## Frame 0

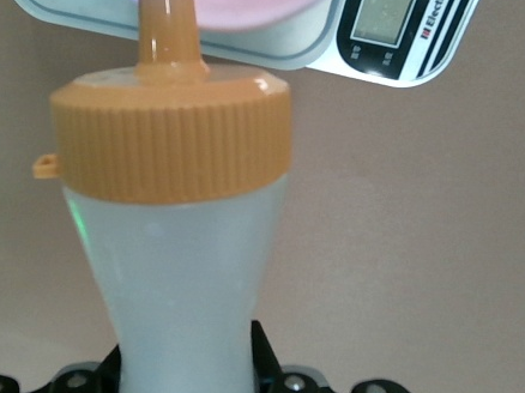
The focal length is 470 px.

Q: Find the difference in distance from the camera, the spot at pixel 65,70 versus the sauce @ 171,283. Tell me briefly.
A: The gap is 154 mm.
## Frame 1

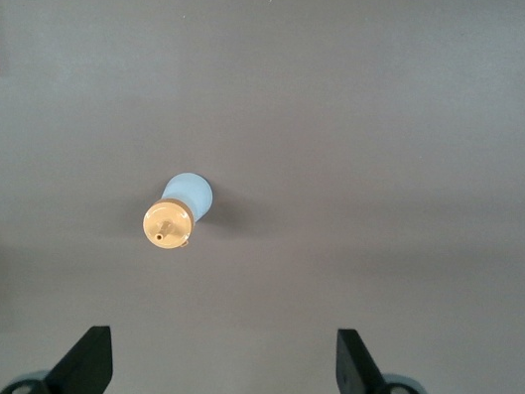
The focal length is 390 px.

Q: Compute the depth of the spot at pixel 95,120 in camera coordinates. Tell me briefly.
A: 545 mm.
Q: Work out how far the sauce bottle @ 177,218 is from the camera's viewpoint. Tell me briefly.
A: It's about 411 mm away.
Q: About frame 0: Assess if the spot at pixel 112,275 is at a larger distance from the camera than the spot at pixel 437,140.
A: No.
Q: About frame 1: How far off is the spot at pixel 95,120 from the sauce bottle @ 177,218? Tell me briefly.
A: Approximately 240 mm.
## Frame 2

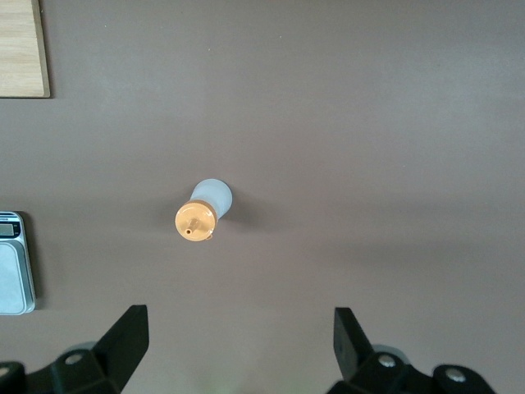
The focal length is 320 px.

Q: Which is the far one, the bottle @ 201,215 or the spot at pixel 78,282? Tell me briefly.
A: I think the spot at pixel 78,282.
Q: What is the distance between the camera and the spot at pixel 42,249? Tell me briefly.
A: Maybe 603 mm.
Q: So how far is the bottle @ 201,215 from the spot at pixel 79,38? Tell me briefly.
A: It comes to 382 mm.
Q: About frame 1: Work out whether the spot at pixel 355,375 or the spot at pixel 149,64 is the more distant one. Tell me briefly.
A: The spot at pixel 149,64 sits farther back.
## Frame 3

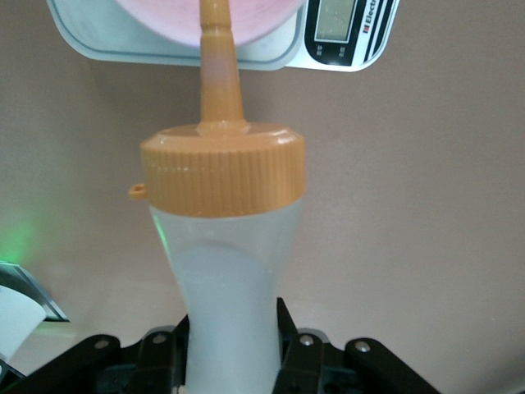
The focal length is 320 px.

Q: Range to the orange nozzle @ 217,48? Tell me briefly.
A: I'd estimate 105 mm.
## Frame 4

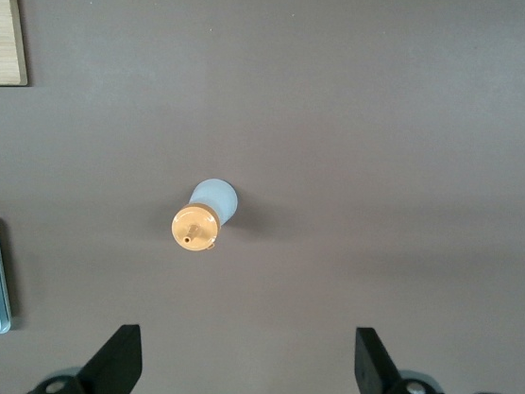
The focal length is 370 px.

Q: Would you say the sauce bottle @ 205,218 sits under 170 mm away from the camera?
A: No.
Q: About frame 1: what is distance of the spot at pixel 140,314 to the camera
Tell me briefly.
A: Roughly 610 mm from the viewpoint.
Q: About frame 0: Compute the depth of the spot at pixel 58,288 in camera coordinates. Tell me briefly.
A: The spot at pixel 58,288 sits about 380 mm away.
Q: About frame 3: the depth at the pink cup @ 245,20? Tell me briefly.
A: Roughly 158 mm.
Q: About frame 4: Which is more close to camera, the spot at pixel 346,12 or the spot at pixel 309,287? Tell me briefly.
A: The spot at pixel 346,12, by the look of it.
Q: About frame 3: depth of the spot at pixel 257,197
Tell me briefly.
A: That's 84 mm.
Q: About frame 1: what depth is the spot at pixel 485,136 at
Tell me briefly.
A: 544 mm or so.
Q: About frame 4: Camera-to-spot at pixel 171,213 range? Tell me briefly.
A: 582 mm or so.
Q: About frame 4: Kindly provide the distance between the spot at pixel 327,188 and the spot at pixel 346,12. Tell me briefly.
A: About 249 mm, straight-line.
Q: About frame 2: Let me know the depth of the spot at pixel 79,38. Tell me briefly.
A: About 521 mm from the camera.
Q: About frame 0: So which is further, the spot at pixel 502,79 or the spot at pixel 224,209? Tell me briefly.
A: The spot at pixel 502,79 is farther.
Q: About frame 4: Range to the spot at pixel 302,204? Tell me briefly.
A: 564 mm, roughly.
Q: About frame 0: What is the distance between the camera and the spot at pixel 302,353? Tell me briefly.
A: I'd say 381 mm.
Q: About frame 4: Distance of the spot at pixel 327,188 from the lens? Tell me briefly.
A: Its depth is about 556 mm.
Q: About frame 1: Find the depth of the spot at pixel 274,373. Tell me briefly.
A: Maybe 630 mm.
